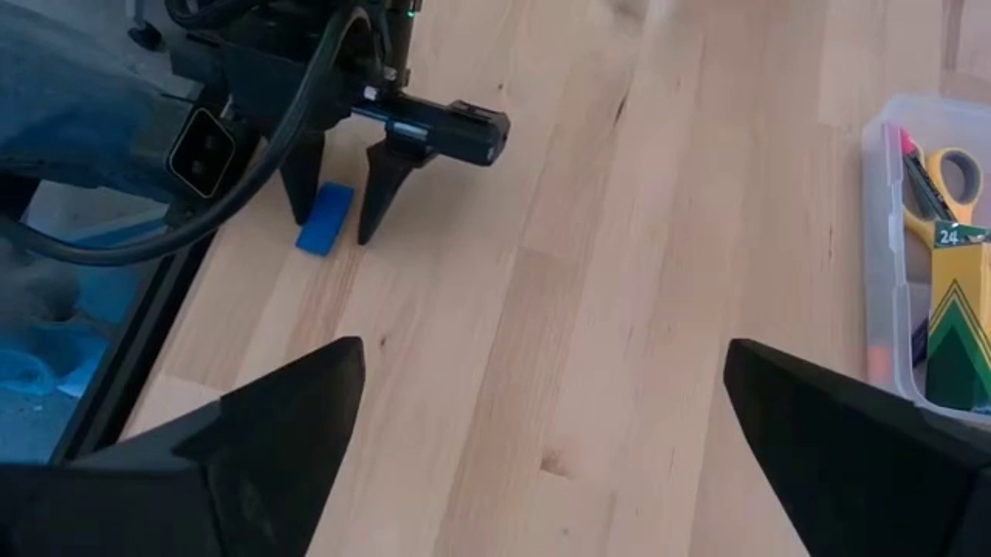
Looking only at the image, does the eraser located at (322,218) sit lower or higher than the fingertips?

Higher.

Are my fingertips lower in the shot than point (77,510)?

No.

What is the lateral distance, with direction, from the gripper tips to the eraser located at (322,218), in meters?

Left 0.122 m.

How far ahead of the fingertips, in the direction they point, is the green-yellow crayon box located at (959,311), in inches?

About 6.8 in.

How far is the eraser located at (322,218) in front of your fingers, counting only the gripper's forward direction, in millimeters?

About 222 mm.

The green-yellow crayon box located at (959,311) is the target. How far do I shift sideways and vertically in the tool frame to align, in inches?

Right 10.4 in, then down 2.6 in.

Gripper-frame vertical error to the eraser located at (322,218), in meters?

Down 0.022 m.

